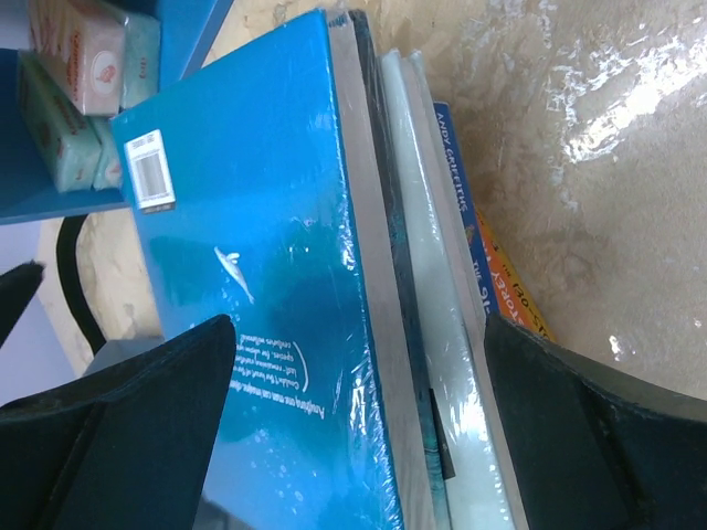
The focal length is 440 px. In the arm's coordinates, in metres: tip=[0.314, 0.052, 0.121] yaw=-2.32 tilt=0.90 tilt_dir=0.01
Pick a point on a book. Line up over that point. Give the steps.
Book: at (254, 193)
Going straight down, the gripper lands at: (358, 324)
Gap right in the picture ≈ -0.040 m
Gap up in the picture ≈ 0.042 m
Picture right, in the arm's axes = (cos(yaw), sin(yaw)) = (cos(-2.32), sin(-2.32)) = (-0.681, -0.732)
Picture up, in the arm's axes = (-sin(yaw), cos(yaw)) = (0.732, -0.681)
Move = gap right × picture right + gap up × picture up = -0.040 × (-0.681, -0.732) + 0.042 × (0.732, -0.681) = (0.058, 0.001) m
New position = tip + move = (0.314, 0.052) + (0.058, 0.001) = (0.372, 0.053) m
Distance to move = √(0.058² + 0.001²) = 0.058 m
Lined up before the move (within 0.02 m)? 0.058 ≥ 0.02, so no
